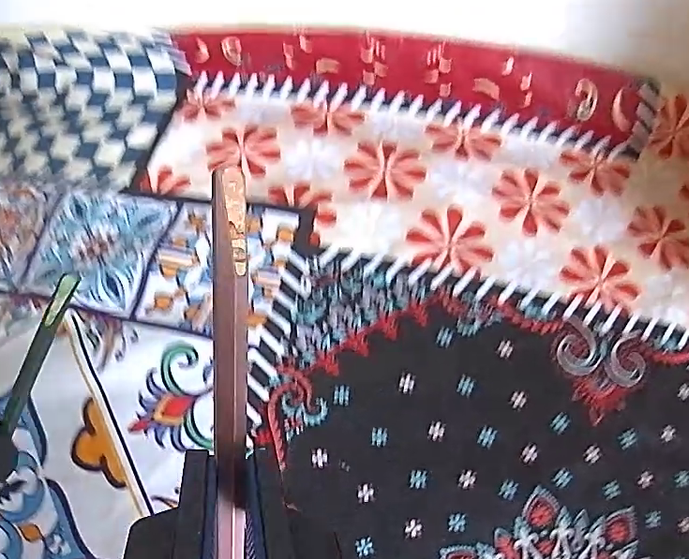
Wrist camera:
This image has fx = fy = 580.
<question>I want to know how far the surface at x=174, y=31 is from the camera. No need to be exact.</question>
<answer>approx. 29 cm</answer>
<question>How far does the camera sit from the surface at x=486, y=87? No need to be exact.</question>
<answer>approx. 28 cm</answer>
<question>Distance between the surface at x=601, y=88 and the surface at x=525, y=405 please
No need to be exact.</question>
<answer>approx. 16 cm</answer>
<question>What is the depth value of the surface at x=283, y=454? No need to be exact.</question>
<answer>approx. 22 cm</answer>
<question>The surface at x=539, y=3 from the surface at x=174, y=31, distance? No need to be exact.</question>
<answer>approx. 19 cm</answer>
